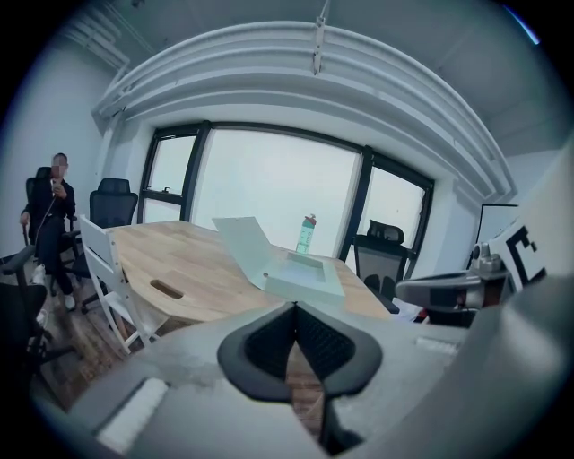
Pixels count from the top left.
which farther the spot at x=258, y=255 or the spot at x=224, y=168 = spot at x=224, y=168
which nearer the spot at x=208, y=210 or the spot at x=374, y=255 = spot at x=374, y=255
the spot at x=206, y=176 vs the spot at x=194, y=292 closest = spot at x=194, y=292
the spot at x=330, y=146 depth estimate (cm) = 113.8
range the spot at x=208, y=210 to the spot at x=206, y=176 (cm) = 36.6
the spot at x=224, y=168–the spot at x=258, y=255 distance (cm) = 113.3
